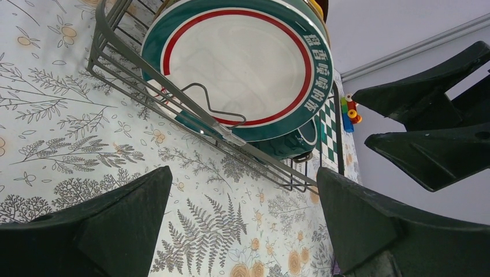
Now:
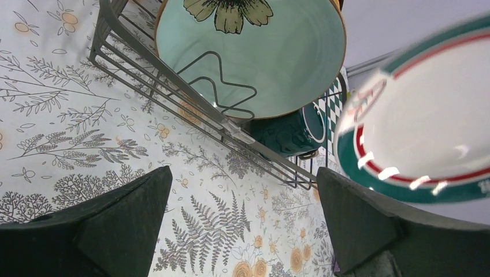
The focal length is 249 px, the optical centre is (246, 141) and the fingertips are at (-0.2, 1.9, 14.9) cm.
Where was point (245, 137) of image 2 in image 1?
[237, 139]
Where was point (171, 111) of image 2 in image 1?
[167, 117]
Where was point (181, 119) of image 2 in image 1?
[177, 125]
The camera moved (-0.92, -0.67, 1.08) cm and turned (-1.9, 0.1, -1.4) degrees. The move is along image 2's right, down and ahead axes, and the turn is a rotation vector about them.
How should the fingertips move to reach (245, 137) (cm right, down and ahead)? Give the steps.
Same point in image 1: (237, 139)
Lens distortion: small
With the camera's turn undone = (237, 139) rotated by (1.9, -0.1, 1.4) degrees = (237, 131)
Parallax in x = 237 - 245 = -8 px, too small to triangulate
Depth by eye ≈ 24.4 cm
Right of the camera = (x - centre x) · depth / focal length = (245 - 246) · 24.4 / 249 = -0.1 cm
Down from the camera = (y - centre y) · depth / focal length = (137 - 141) · 24.4 / 249 = -0.4 cm
Offset = (right, down, depth) - fingertips = (-0.1, -0.4, 24.4) - (-0.2, 1.9, 14.9) = (0.1, -2.3, 9.5) cm
Between the fingers? no
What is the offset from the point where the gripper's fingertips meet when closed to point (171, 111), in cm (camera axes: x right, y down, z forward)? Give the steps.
Same point in image 1: (167, 117)
Lens distortion: small
With the camera's turn undone = (167, 117) rotated by (1.9, -0.1, 1.4) degrees = (167, 107)
Parallax in x = 167 - 171 = -4 px, too small to triangulate
Depth by eye ≈ 30.3 cm
Right of the camera = (x - centre x) · depth / focal length = (171 - 246) · 30.3 / 249 = -9.1 cm
Down from the camera = (y - centre y) · depth / focal length = (111 - 141) · 30.3 / 249 = -3.7 cm
Offset = (right, down, depth) - fingertips = (-9.1, -3.7, 30.3) - (-0.2, 1.9, 14.9) = (-8.9, -5.6, 15.4) cm
Between the fingers? no
